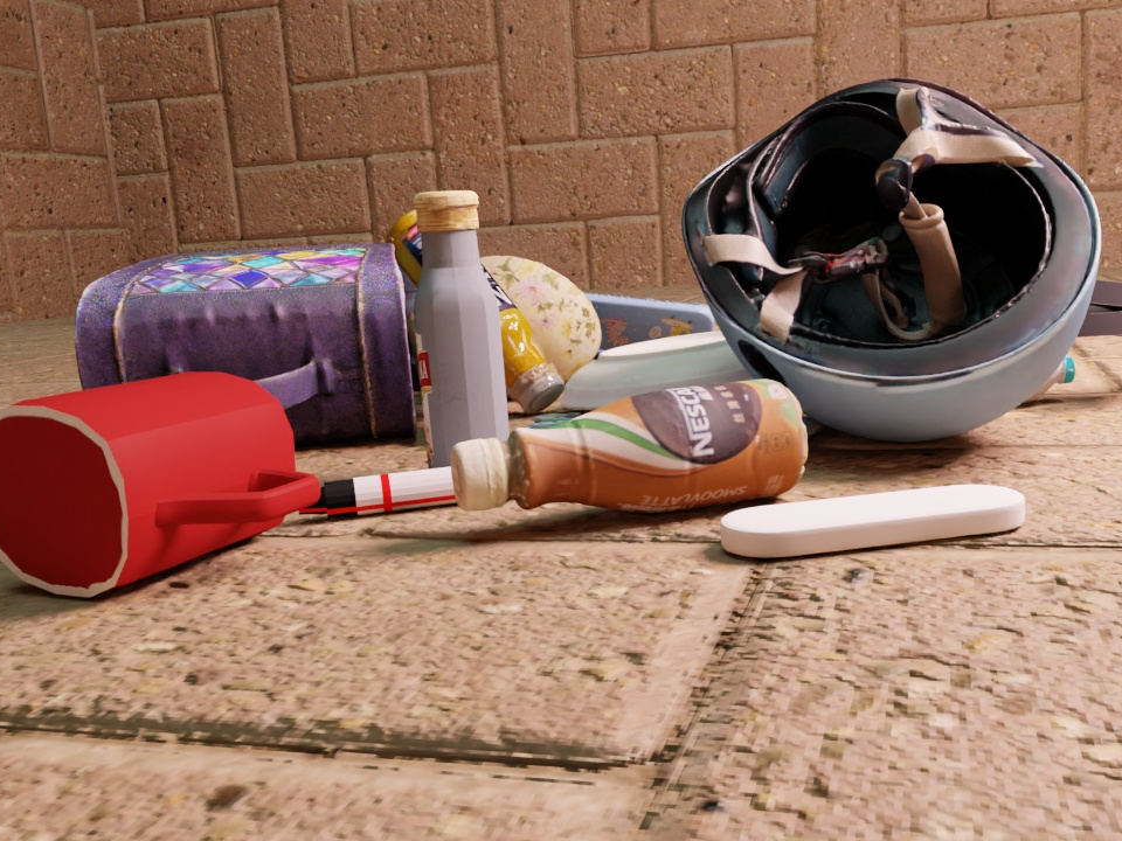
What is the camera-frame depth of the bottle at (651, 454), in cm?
51.2
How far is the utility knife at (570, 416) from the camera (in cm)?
69.7
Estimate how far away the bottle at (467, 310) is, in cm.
60.1
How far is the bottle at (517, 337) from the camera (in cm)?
84.6
